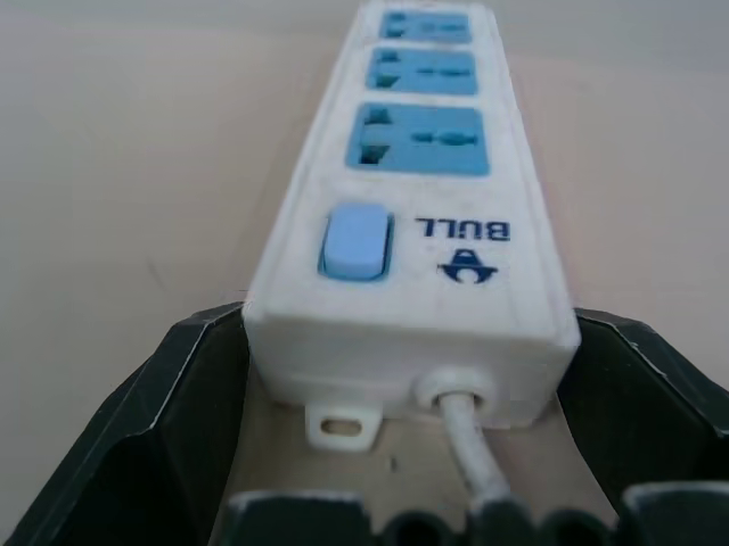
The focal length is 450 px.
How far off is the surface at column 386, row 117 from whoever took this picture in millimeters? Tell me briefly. It's about 118 millimeters away.
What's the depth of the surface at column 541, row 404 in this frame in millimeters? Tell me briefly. Close to 83 millimeters.
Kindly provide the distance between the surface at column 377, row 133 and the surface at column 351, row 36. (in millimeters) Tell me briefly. 65 millimeters
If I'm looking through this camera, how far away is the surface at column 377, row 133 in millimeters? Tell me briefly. About 111 millimeters from the camera.
